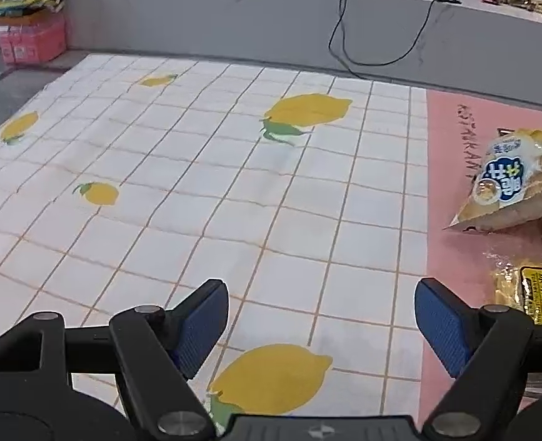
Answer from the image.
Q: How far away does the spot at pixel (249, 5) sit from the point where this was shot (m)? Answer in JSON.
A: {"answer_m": 1.466}
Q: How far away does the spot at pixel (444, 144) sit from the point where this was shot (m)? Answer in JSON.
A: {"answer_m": 0.446}
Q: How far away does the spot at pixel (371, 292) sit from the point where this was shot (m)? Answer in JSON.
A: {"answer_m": 0.307}
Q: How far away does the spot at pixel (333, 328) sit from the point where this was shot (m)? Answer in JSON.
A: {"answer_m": 0.285}
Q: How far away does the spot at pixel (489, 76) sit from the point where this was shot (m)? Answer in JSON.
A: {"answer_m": 1.377}
